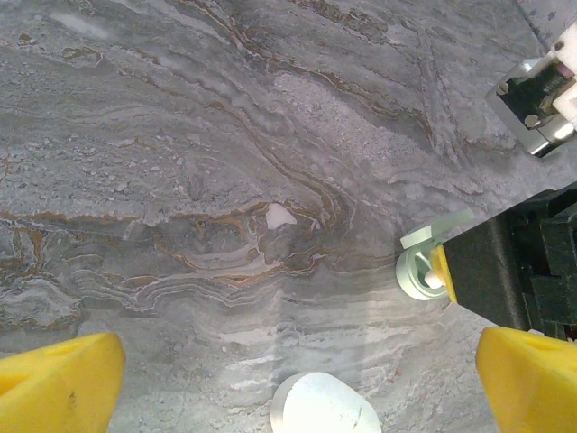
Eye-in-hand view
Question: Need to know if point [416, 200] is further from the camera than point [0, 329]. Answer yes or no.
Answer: Yes.

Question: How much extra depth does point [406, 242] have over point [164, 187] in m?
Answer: 0.040 m.

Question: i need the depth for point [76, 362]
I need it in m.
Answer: 0.076 m.

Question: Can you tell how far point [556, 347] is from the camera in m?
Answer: 0.076 m.

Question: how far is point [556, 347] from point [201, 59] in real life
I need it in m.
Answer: 0.267 m.

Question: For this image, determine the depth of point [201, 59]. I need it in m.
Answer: 0.261 m.

